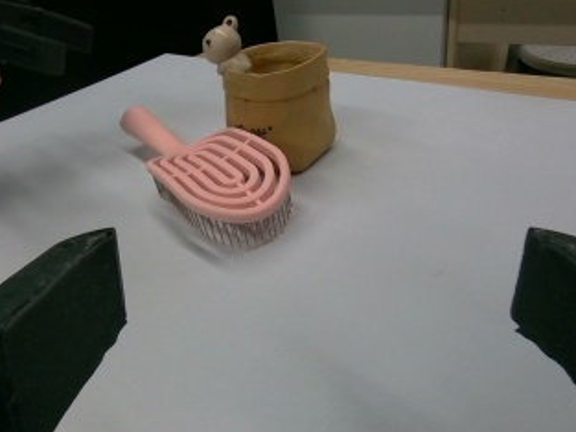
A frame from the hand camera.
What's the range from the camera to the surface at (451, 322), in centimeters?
I'd estimate 17.6 centimeters.
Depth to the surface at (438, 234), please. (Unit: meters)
The depth is 0.221 meters.
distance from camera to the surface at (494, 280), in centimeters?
It's 19.0 centimeters away.
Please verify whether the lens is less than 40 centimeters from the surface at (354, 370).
Yes
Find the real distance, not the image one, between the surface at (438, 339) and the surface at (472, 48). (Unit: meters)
Around 1.568 meters, point to point.
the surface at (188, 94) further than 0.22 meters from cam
Yes
